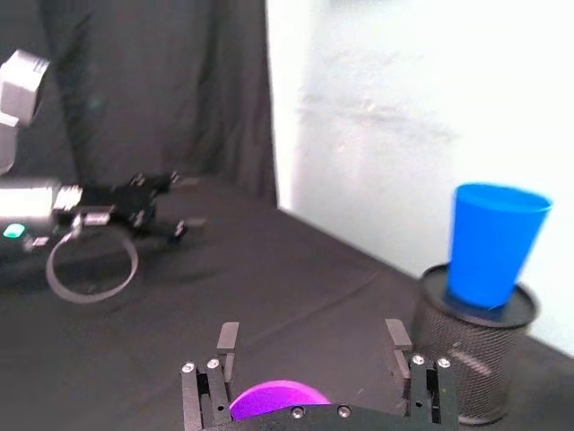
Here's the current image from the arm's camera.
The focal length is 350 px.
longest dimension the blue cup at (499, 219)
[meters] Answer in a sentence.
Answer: It comes to about 0.094 metres.
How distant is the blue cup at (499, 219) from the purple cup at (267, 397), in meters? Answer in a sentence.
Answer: They're about 0.183 metres apart.
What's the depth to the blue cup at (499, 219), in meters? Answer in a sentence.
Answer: That's 0.227 metres.
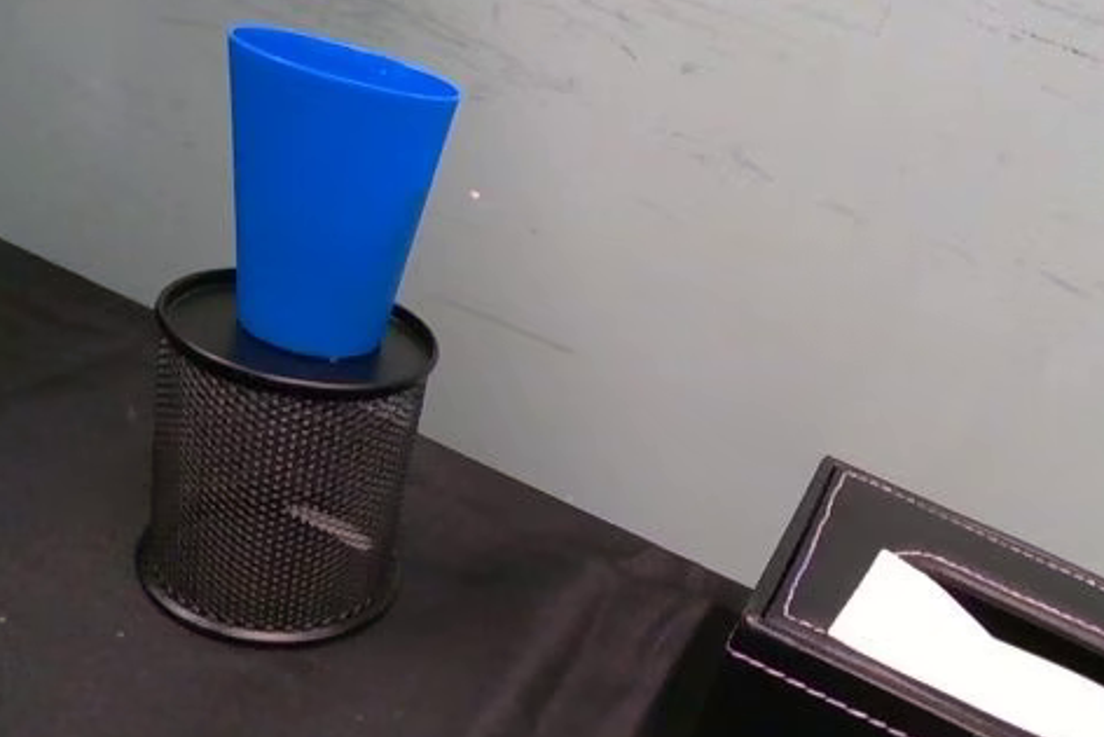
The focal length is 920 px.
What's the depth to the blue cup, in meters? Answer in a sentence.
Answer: That's 0.236 metres.
